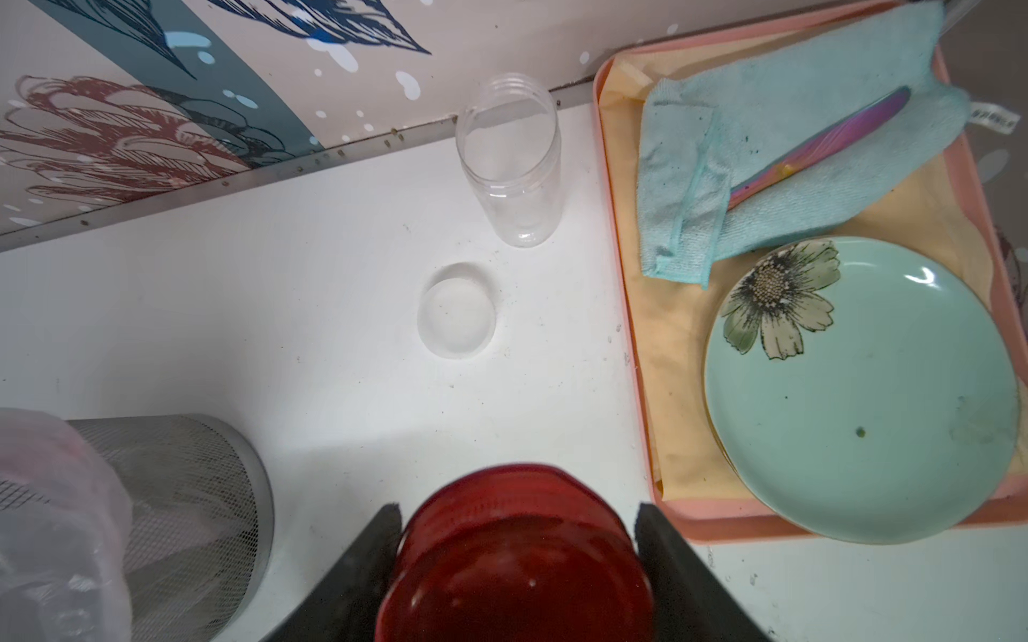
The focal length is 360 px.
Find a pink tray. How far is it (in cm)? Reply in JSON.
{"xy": [623, 311], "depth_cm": 29.3}
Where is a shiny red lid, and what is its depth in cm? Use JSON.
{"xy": [517, 583], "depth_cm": 7.1}
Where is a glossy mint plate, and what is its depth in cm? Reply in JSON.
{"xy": [862, 388], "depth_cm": 26.3}
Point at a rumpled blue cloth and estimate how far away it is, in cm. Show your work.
Position in the image: (778, 145)
Opposite edges: (766, 53), (821, 232)
Size in pixels = √((821 - 766)² + (232 - 53)²) = 187 px
True size ≈ 14.1 cm
Depth = focal length × true size / size in pixels = 360 × 14.1 / 187 = 27.1 cm
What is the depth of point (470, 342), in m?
0.313
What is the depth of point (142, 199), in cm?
40.3
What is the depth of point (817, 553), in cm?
26.6
